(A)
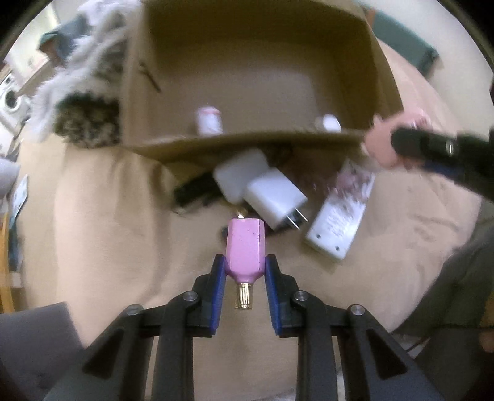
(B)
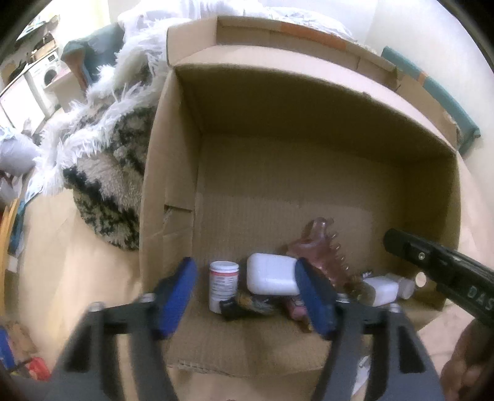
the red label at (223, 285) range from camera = 6.2 inches
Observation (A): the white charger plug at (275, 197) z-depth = 6.7 inches
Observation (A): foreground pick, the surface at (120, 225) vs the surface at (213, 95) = the surface at (120, 225)
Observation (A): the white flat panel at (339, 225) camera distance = 7.1 inches
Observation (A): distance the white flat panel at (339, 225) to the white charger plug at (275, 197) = 3.0 inches
